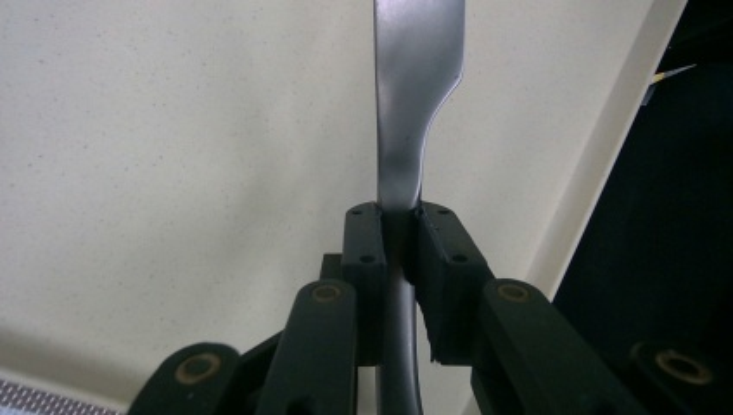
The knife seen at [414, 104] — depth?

9.0 cm.

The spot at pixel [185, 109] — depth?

12.9 cm.

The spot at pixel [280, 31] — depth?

14.0 cm.

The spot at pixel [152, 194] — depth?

12.7 cm.

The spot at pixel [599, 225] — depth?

21.4 cm.

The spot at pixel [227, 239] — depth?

13.7 cm.

